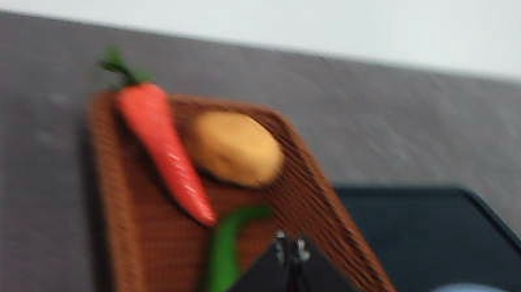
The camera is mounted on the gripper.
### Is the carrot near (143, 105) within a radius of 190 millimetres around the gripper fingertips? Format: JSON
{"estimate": false}

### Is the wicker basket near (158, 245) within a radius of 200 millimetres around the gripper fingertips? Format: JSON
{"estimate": false}

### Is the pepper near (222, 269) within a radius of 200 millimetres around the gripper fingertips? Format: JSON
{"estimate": false}

